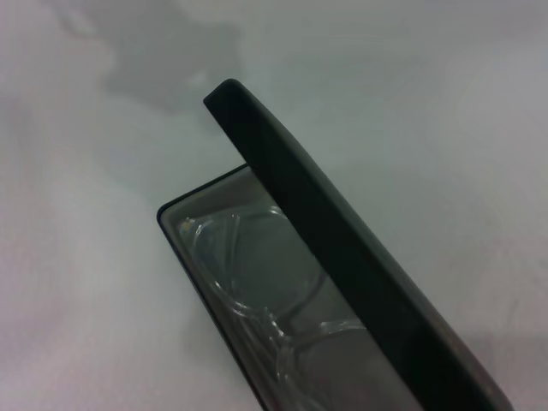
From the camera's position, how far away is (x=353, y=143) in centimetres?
27.7

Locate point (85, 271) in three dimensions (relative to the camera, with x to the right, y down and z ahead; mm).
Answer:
(-91, 30, 244)

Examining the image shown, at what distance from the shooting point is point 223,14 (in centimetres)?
32.8

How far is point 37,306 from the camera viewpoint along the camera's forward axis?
0.24 m

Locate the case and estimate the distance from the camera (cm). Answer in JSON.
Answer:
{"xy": [342, 258], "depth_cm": 15.9}

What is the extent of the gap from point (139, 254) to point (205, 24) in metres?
0.16

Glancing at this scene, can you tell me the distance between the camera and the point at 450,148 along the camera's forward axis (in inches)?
10.79

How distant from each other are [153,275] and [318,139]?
111 millimetres

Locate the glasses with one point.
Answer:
(257, 282)

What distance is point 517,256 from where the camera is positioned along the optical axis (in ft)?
0.80

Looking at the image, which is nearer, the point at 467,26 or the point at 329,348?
the point at 329,348

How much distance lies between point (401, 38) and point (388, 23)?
14mm

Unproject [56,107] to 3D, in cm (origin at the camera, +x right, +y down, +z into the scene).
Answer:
(-12.5, -5.6, 29.4)

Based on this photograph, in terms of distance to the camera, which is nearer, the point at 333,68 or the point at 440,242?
the point at 440,242

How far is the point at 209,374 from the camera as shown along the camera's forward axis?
220mm

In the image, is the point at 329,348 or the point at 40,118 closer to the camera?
the point at 329,348

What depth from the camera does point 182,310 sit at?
234 millimetres

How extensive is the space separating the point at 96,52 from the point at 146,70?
0.04 meters

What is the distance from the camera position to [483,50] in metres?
0.31
